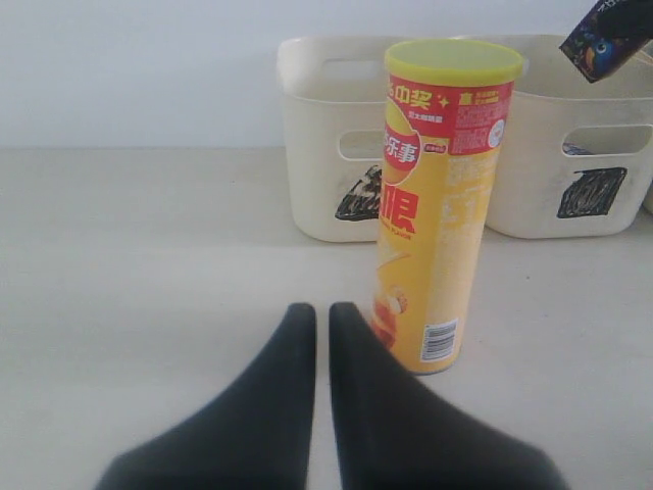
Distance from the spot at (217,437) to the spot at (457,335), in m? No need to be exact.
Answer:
approx. 0.30 m
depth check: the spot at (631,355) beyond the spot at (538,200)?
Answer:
no
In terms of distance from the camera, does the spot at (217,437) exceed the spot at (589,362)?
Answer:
no
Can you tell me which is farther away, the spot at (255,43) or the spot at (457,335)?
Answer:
the spot at (255,43)
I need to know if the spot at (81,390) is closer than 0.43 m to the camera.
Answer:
yes
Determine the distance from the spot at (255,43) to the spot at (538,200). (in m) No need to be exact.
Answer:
approx. 0.37 m
